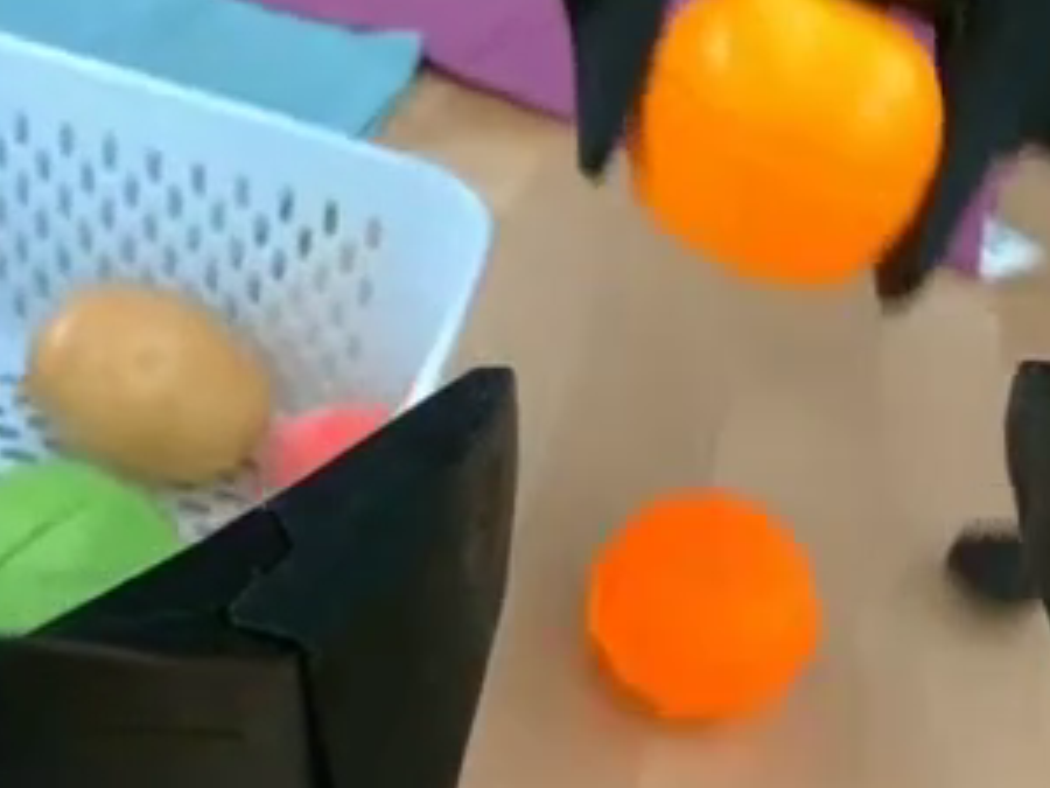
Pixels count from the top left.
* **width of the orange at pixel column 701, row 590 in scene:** 52mm
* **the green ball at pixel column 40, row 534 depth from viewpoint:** 211mm
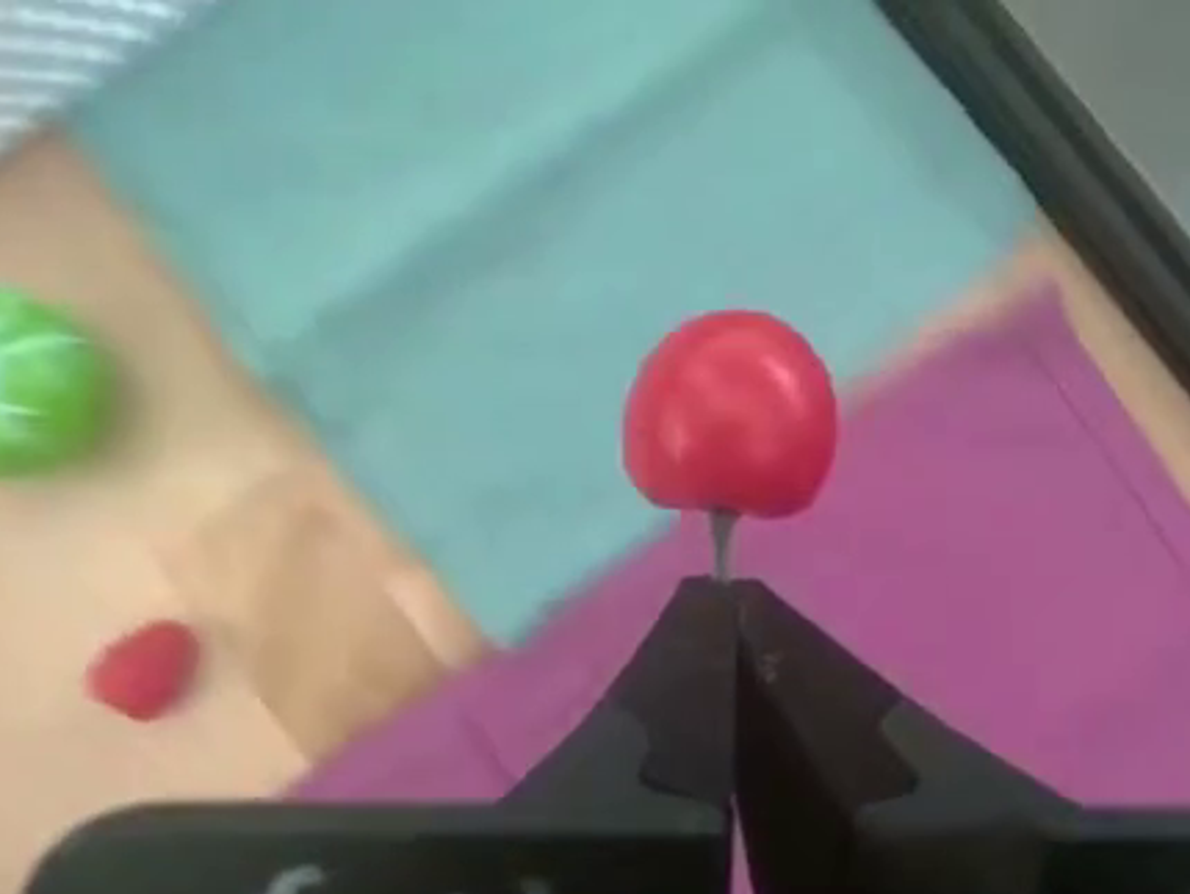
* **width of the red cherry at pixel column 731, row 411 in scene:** 24mm
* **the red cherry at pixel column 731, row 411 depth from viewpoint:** 96mm
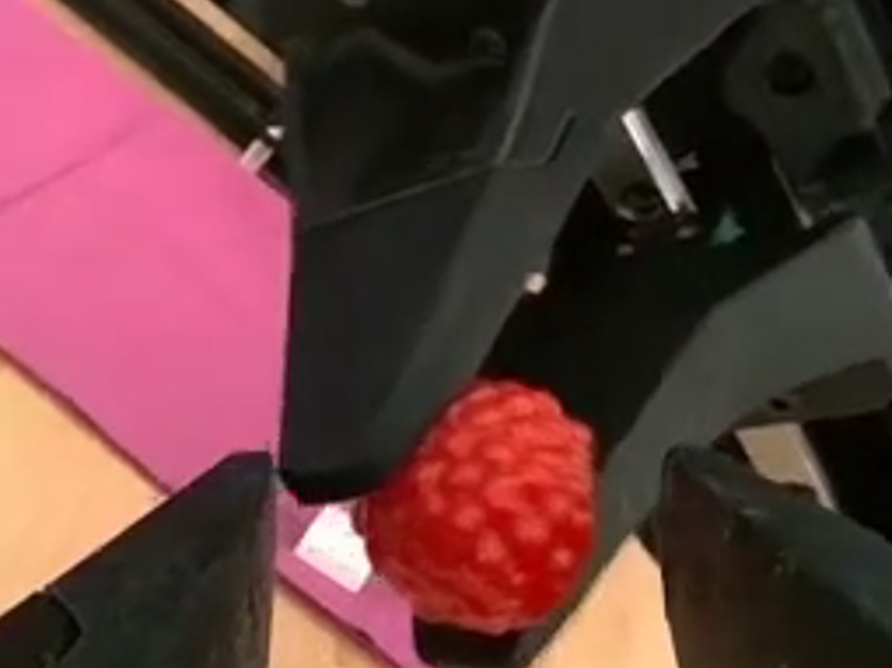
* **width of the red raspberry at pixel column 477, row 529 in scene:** 25mm
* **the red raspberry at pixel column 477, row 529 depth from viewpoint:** 105mm
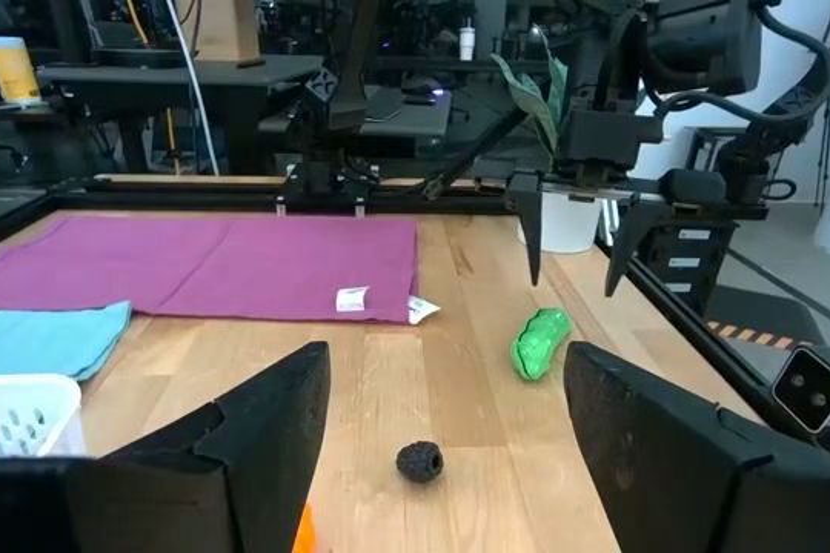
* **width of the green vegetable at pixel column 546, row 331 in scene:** 29mm
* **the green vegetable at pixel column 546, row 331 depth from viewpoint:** 392mm
